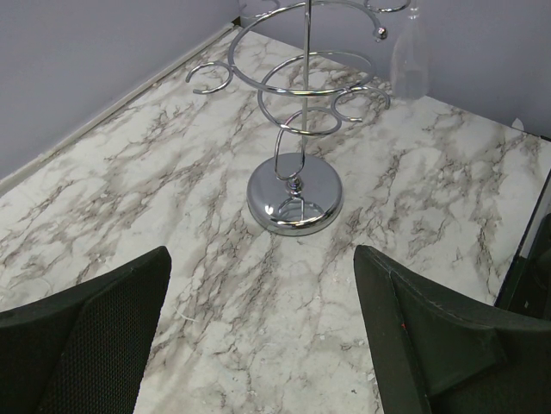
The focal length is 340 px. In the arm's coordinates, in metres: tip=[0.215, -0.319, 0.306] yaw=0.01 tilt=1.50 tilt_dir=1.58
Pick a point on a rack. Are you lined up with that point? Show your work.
Rack: pixel (299, 203)
Where the gripper would land if it went straight down: (285, 375)
Error right in the picture ≈ 0.025 m
Error up in the picture ≈ 0.227 m
Picture right, in the arm's axes = (cos(yaw), sin(yaw)) = (cos(0.01), sin(0.01)) = (1.000, 0.010)
Picture up, in the arm's axes = (-sin(yaw), cos(yaw)) = (-0.010, 1.000)
Move = error right × picture right + error up × picture up = 0.025 × (1.000, 0.010) + 0.227 × (-0.010, 1.000) = (0.023, 0.227) m
Goal = tip + move = (0.215, -0.319) + (0.023, 0.227) = (0.238, -0.092) m
Distance to move = √(0.023² + 0.227²) = 0.228 m
Lined up (within 0.02 m)? 0.228 ≥ 0.02, so no
